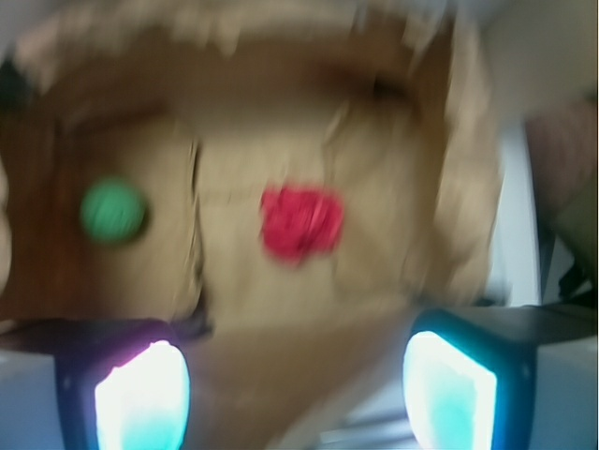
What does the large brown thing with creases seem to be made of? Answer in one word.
Paper
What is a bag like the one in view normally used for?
It is normally used for holding and carrying things.
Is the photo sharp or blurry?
The photo is blurry, with the whole scene looking smeared.
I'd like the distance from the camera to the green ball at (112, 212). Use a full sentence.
The green ball at (112, 212) has a depth from the camera of 0.205 m.
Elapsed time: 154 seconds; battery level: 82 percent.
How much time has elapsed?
154 seconds
